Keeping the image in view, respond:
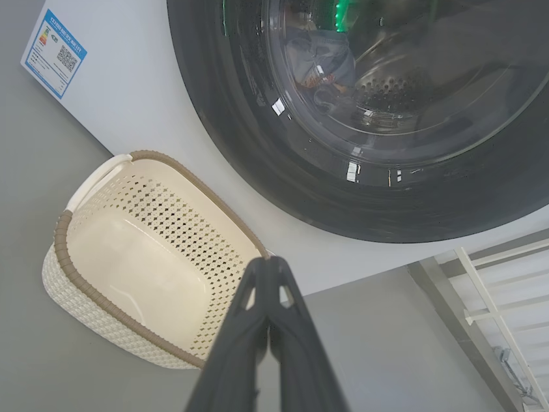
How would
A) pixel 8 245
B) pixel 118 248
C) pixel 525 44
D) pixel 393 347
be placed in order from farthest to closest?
pixel 393 347 > pixel 118 248 > pixel 8 245 > pixel 525 44

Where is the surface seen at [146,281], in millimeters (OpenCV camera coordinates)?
(-200, 120, 495)

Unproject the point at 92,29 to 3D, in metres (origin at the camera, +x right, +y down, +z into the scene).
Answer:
(-0.223, -0.217, 0.384)

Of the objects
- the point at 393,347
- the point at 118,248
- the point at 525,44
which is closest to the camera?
the point at 525,44

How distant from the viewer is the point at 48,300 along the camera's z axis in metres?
0.380

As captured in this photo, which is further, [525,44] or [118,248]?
[118,248]

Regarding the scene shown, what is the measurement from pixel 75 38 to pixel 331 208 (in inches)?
15.50

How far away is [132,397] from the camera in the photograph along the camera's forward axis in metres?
0.399

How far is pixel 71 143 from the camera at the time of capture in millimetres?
485

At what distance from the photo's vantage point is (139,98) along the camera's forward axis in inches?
16.82

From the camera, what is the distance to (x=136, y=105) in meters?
0.435

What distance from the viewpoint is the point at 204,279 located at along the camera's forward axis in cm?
56.7

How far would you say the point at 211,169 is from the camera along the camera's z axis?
0.469 metres

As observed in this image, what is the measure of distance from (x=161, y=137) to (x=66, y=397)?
341 mm

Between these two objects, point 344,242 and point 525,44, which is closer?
point 525,44

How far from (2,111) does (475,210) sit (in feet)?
2.040

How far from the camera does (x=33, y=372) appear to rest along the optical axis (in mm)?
337

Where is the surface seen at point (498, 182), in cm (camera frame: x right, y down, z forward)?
(23.9, -2.5, 33.2)

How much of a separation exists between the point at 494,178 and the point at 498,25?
0.491ft

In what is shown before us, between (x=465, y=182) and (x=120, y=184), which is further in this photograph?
(x=120, y=184)

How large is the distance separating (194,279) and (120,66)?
352 millimetres

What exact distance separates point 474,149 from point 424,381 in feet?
3.318

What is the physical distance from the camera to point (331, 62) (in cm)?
41.5
